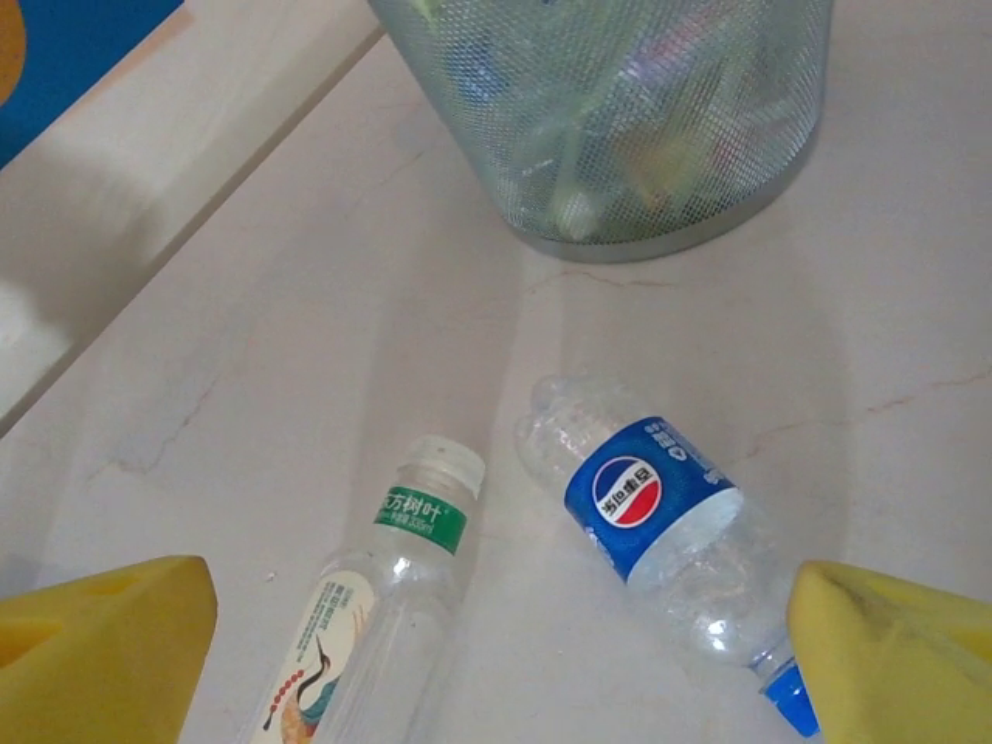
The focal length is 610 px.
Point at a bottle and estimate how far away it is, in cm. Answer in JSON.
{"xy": [690, 543], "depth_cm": 21.0}
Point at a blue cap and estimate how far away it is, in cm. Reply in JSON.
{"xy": [786, 690], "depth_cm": 19.1}
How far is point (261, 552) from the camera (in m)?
0.352
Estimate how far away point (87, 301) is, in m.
0.608
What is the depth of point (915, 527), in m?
0.233
